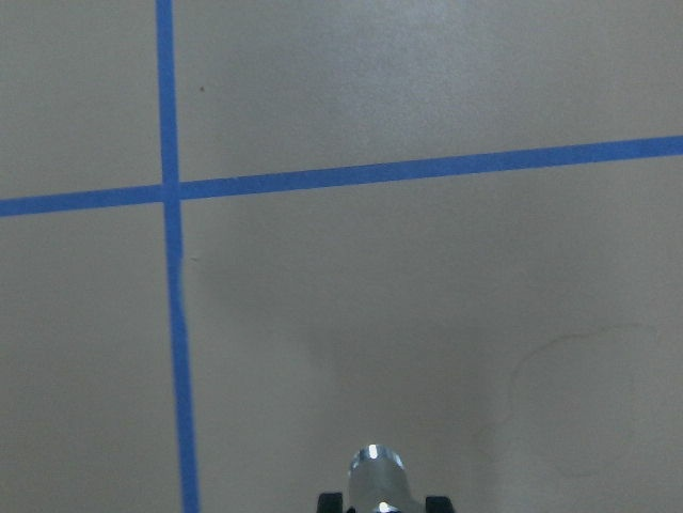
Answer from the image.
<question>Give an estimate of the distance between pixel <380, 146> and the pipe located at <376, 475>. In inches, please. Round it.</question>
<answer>about 7 inches</answer>
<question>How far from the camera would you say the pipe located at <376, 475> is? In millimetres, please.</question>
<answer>about 175 millimetres</answer>
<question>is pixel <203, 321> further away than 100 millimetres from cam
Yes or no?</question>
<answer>yes</answer>
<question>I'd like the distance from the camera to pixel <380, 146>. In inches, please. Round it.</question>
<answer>about 11 inches</answer>
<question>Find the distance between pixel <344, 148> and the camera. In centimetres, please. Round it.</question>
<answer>about 27 centimetres</answer>
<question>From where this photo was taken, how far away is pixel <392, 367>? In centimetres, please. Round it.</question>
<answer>about 26 centimetres</answer>
